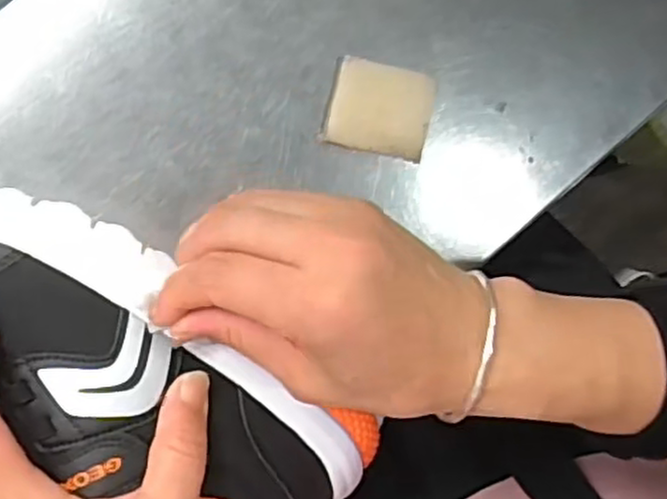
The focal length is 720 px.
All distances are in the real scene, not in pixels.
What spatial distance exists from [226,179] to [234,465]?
0.150 meters

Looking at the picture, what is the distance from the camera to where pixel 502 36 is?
41.2 centimetres

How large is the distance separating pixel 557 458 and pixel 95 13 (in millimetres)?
340

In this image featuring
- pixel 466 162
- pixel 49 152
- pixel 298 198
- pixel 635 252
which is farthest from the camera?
pixel 635 252

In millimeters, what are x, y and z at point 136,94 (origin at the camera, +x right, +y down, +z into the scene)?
(-103, -81, 367)

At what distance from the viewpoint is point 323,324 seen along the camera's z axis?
242 mm

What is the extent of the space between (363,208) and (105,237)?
0.106 metres

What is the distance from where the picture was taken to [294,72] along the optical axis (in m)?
0.380

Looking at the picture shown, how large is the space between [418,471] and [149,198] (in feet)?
0.696

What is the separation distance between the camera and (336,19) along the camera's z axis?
0.384 metres

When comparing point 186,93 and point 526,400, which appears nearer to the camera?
point 526,400

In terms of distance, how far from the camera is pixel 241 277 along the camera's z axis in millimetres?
249

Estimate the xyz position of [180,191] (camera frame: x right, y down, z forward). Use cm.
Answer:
(-8.1, -3.1, 37.3)

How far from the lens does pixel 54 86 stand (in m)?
0.358

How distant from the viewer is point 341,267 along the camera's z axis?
243 mm

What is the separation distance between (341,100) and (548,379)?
182 millimetres

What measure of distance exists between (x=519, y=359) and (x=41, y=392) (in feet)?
0.604

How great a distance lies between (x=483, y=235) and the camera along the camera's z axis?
0.408 metres

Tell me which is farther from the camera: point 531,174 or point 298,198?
point 531,174

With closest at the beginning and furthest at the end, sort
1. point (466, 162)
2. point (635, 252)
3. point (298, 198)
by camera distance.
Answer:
point (298, 198), point (466, 162), point (635, 252)

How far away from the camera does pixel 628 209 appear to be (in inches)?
50.44

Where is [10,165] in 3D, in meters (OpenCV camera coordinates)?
(-0.164, -0.043, 0.354)

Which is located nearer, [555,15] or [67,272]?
[67,272]
